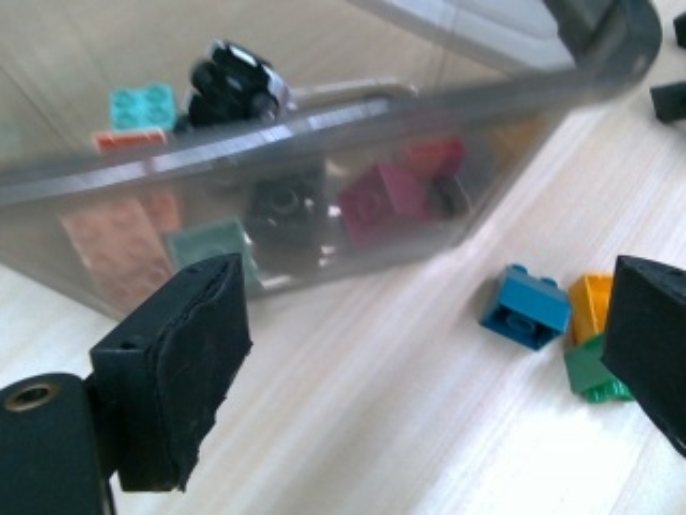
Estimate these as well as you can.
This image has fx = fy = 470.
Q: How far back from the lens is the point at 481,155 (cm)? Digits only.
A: 15.9
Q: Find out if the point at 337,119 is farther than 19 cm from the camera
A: No
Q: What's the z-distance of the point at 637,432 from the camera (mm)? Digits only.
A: 203
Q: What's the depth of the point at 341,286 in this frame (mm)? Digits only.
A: 234
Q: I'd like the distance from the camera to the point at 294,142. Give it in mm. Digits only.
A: 113
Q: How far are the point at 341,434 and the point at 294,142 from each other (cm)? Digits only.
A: 14.0
